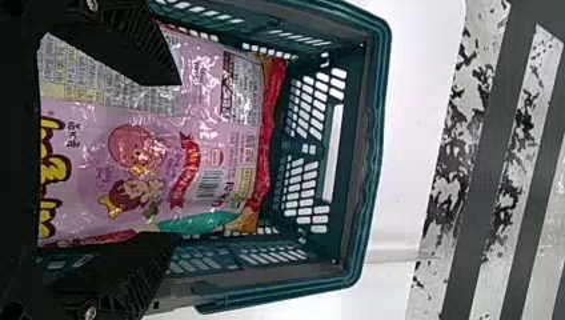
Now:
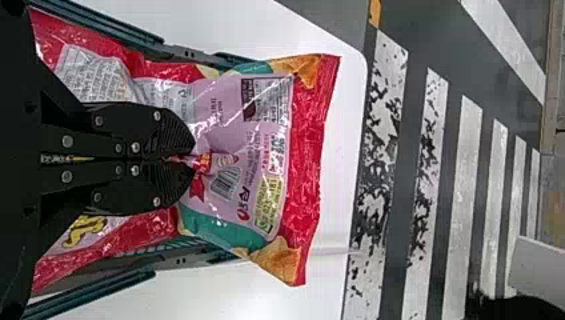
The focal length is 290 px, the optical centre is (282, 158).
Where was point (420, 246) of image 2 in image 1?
[500, 241]
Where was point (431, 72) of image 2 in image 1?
[540, 30]
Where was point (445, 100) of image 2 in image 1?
[557, 66]
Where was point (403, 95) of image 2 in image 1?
[497, 60]
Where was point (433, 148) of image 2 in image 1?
[532, 127]
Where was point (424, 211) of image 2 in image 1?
[510, 201]
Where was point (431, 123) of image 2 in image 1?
[532, 95]
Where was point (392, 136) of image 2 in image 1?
[477, 111]
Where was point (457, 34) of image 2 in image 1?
out of view
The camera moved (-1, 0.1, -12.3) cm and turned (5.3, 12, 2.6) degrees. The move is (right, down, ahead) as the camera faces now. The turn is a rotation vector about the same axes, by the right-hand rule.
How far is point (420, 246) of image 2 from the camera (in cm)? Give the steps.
Same point in image 1: (500, 241)
Lens distortion: small
With the camera's turn undone = (500, 241) rotated by (-5.3, -12, -2.6) degrees = (425, 251)
Shift in x = 425 - 420 = 5 px, too small to triangulate
Depth by eye ≈ 238.1 cm
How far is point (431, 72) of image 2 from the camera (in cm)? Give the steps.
Same point in image 1: (540, 30)
Lens distortion: small
With the camera's turn undone = (540, 30) rotated by (-5.3, -12, -2.6) degrees = (437, 68)
Shift in x = 437 - 431 = 6 px, too small to triangulate
Depth by eye ≈ 243.5 cm
